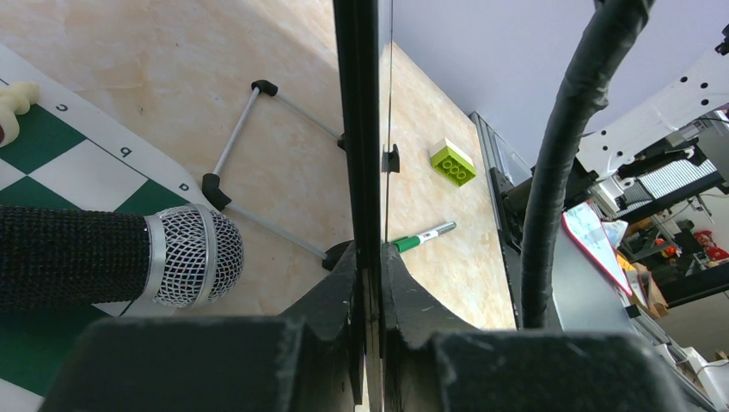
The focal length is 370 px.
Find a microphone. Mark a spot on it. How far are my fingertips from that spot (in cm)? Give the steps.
Where the fingertips would meet: pixel (370, 254), depth ≈ 14.9 cm
Microphone: pixel (82, 257), depth ≈ 13.9 cm
Ahead = object depth − fingertip depth = 13.9 − 14.9 = -1.0 cm
Right of the fingertips ≈ -11.0 cm
Down from the fingertips ≈ 0.0 cm
Distance = √(ahead² + right² + down²) = √((-1.0)² + (-11.0)² + 0.0²) = 11.0 cm
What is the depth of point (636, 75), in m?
0.773
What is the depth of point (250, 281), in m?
0.232
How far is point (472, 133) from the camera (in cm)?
77.5
